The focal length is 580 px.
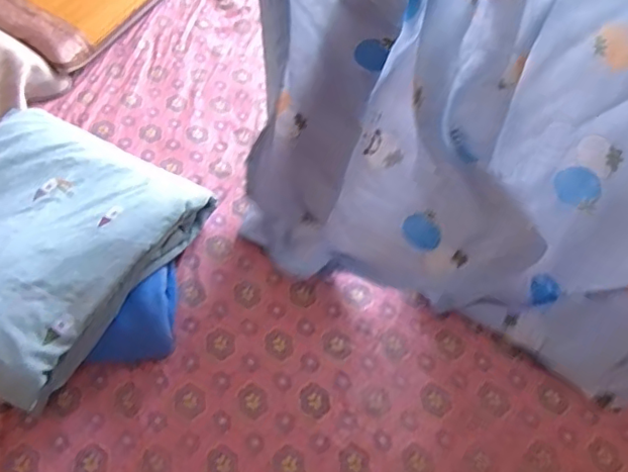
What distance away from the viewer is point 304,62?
1.017 m

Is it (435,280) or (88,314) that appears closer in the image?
(88,314)

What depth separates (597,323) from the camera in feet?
3.533

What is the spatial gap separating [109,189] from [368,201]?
46.5 cm

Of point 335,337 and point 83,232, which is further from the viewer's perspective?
point 335,337

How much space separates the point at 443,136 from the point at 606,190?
0.297m

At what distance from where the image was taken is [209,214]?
3.552ft

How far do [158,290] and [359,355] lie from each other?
0.358 meters

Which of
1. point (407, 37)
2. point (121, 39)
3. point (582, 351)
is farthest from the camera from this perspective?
point (121, 39)

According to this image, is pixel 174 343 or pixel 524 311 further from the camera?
pixel 524 311

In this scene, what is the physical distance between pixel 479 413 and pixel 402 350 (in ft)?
0.486

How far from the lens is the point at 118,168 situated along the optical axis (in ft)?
3.406

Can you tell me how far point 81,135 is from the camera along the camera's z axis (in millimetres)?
1093

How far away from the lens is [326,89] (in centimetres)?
104.7

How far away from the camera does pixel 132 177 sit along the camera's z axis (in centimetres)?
102.8

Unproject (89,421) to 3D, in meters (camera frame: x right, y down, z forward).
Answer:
(-0.351, 0.282, 0.905)

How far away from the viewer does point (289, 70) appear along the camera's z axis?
1027mm

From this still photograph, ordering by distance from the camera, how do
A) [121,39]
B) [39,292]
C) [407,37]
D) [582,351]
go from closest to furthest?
[39,292] < [407,37] < [582,351] < [121,39]

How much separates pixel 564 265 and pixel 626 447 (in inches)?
11.51

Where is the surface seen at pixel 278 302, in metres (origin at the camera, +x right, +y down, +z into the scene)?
(-0.069, 0.111, 1.048)

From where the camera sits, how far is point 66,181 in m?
1.004

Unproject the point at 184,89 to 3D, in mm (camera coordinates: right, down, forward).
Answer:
(-300, -337, 1270)

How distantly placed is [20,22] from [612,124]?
1176 millimetres
